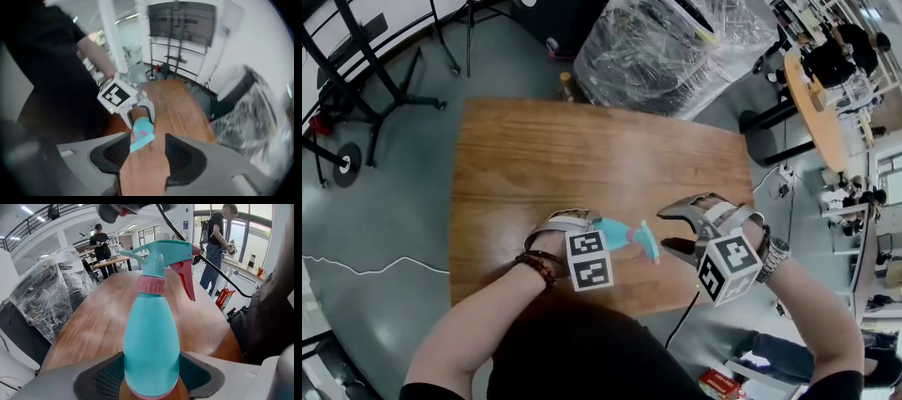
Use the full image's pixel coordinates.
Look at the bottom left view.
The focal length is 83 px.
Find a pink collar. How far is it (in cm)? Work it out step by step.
Position in the image: (150, 286)
Edge pixels: (137, 283), (165, 286)
Size in pixels = sqrt((165 - 137)**2 + (286 - 283)**2) = 28 px
True size ~ 2.6 cm
Depth = focal length * true size / size in pixels = 83 * 2.6 / 28 = 7.7 cm
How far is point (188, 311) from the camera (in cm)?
24.8
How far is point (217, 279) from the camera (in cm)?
121.0
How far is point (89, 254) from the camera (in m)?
2.447
